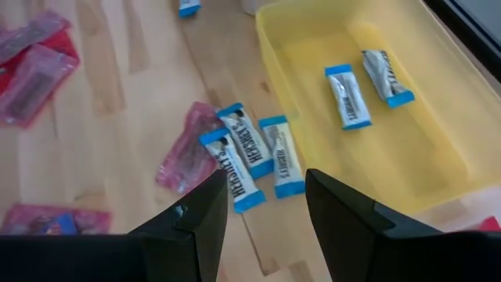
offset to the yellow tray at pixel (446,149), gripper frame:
Right: 213 millimetres / down: 55 millimetres / forward: 169 millimetres
